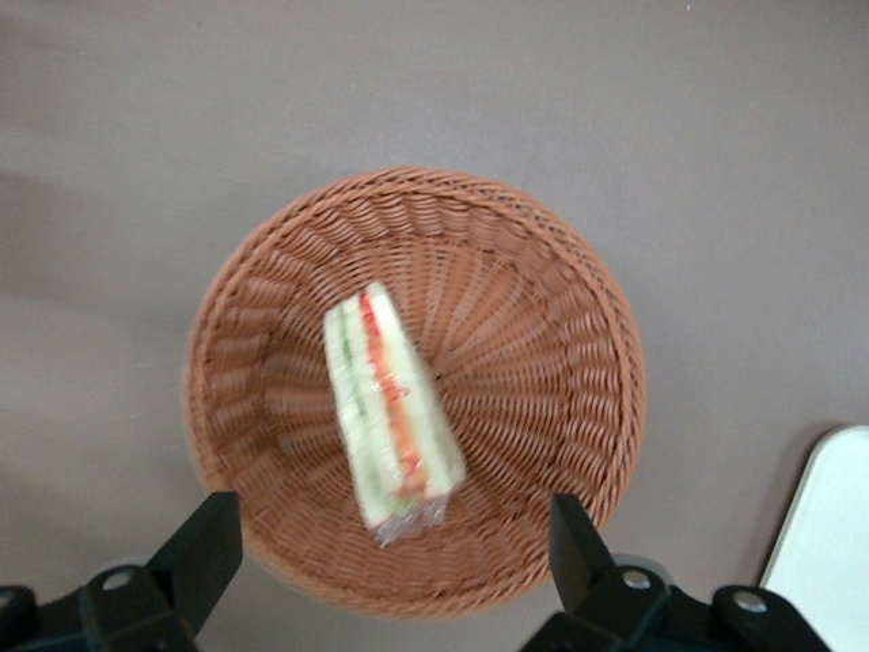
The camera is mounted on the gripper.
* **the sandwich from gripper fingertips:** 0.127 meters.
